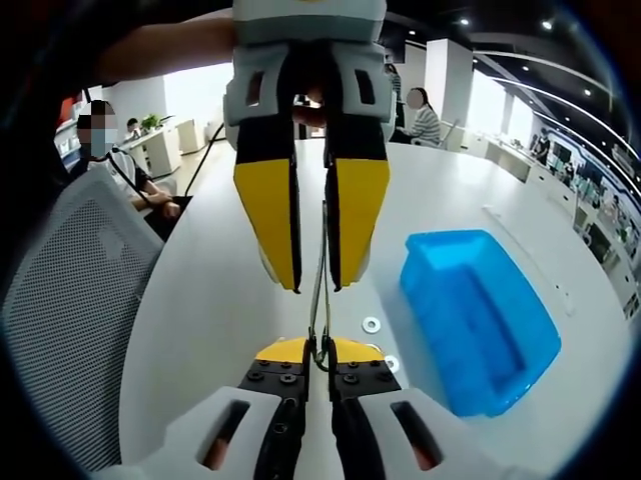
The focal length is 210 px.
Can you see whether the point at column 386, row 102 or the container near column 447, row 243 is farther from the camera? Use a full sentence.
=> For the point at column 386, row 102 versus the container near column 447, row 243, the deeper object is the container near column 447, row 243.
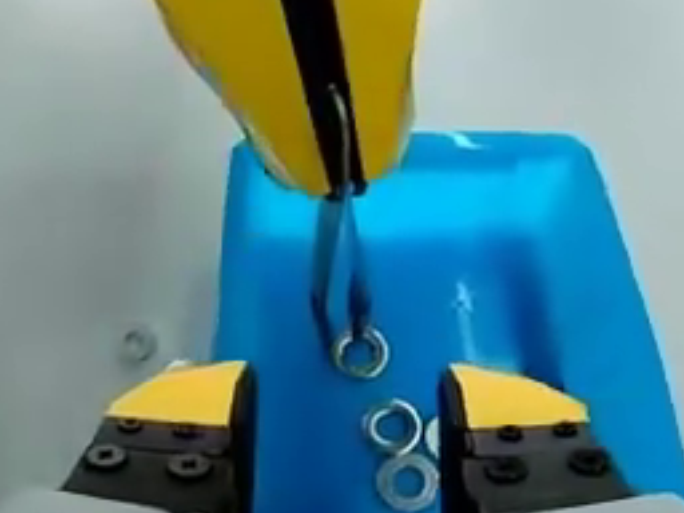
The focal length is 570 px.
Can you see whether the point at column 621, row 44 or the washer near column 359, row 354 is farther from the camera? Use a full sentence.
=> For the point at column 621, row 44 versus the washer near column 359, row 354, the deeper object is the point at column 621, row 44.
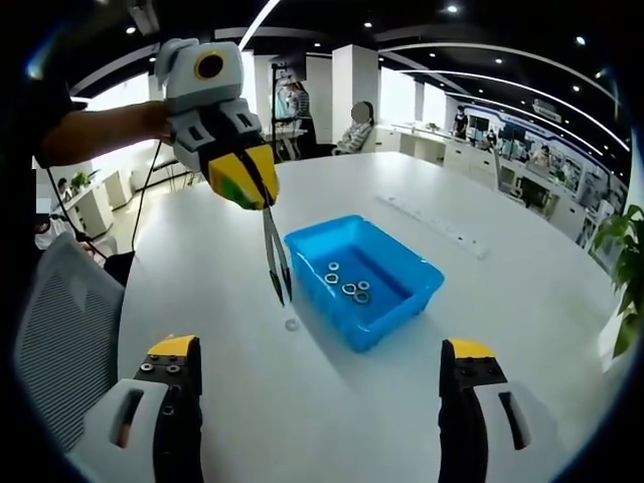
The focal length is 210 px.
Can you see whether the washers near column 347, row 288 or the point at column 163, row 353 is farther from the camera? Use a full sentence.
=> For the washers near column 347, row 288 versus the point at column 163, row 353, the deeper object is the washers near column 347, row 288.
